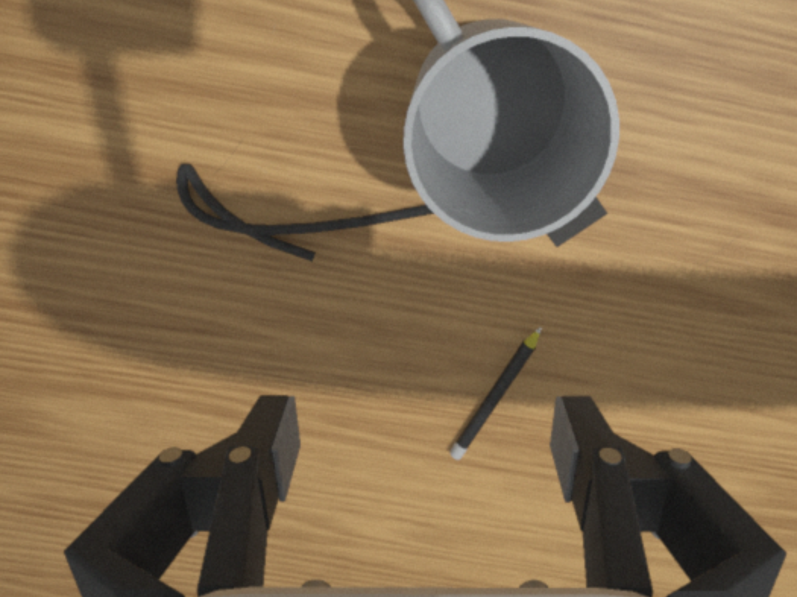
the mug sideways correction (inches; positive means right) ... 1.7
fingertips to the pen (inches) ... 9.4
the mug offset from the gripper tips along pointing direction (inches) ... 7.6
point [478, 242] forward separation from fingertips along the approach axis (inches) ... 7.8
up-down alignment to the mug, tool frame (inches; use signs: + is up) ... 1.4
lateral gap from the gripper to point [478, 242] (inches; positive means right) ... 1.3
